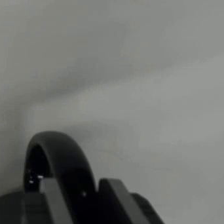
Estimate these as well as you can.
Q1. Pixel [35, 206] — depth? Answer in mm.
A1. approximately 151 millimetres

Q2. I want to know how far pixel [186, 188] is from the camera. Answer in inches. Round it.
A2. approximately 12 inches

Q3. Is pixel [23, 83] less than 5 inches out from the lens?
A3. nope

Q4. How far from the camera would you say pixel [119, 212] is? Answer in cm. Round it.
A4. approximately 15 centimetres

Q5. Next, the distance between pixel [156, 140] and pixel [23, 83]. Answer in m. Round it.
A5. approximately 0.09 metres

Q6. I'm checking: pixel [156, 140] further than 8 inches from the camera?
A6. yep

